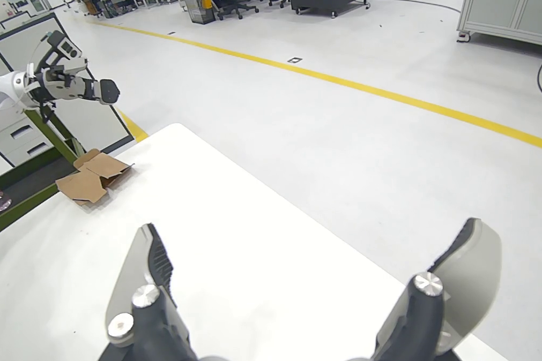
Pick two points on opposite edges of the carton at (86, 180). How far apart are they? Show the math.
Actual span ≈ 13.5 cm
Edge pixels: (70, 198), (110, 156)
Span in pixels = √((110 − 70)² + (198 − 156)²) = 58 px
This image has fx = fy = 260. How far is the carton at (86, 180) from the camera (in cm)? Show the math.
Depth = focal length × actual span ÷ span in pixels = 260 × 13.5 ÷ 58 = 60.5 cm
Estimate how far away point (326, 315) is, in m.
0.367
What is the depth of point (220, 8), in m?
3.153
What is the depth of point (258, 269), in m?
0.431
